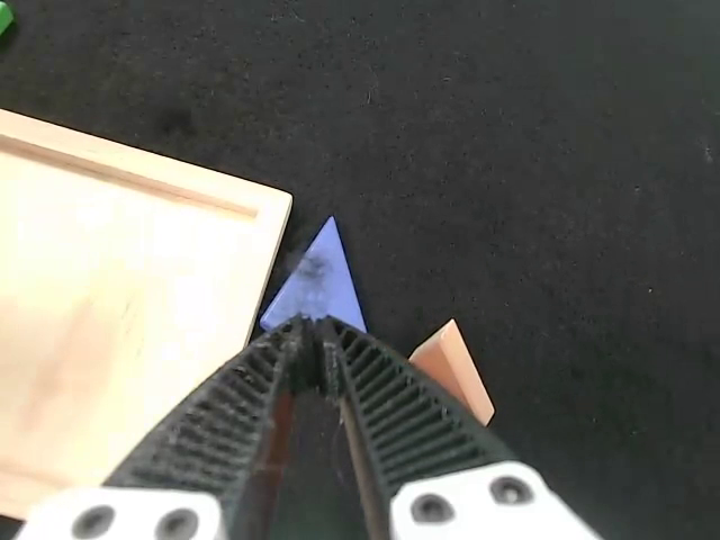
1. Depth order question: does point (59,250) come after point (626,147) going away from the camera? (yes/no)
No.
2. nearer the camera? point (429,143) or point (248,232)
Point (248,232).
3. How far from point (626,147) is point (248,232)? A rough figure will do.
0.18 metres.
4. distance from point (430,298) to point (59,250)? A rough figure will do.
0.13 metres.
